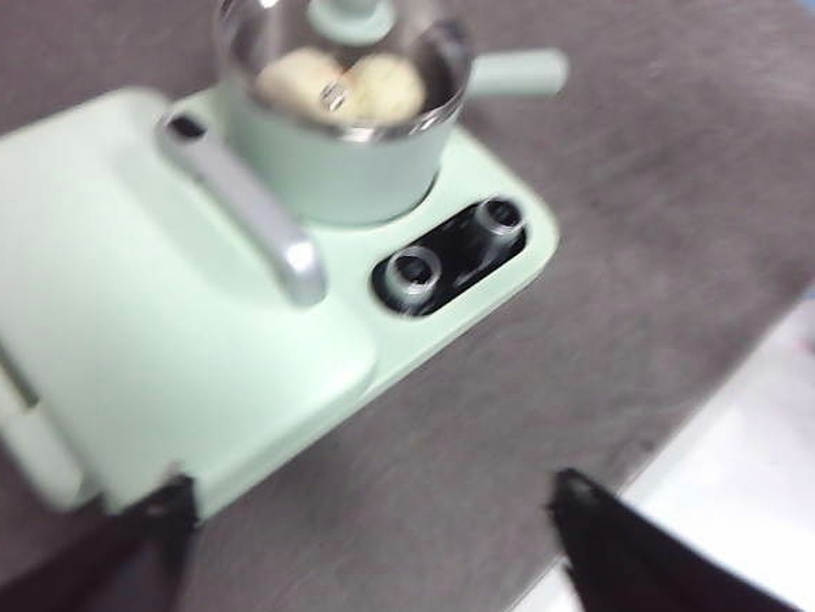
With the mint-green griddle as the goal, is the required motion of the lid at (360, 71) to the left or to the right in the image?
left
Is the curved silver handle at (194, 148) to the left of the tool center point of the end effector? True or false?
true
Judging by the image, which way, down or up, should the lid go to reach the mint-green griddle?
down
In the displayed image, does the mint-green griddle lie down or up relative to the curved silver handle?
down
Will the fingertips stop short of the curved silver handle if the gripper is pushed forward 100 millimeters? True or false?
true
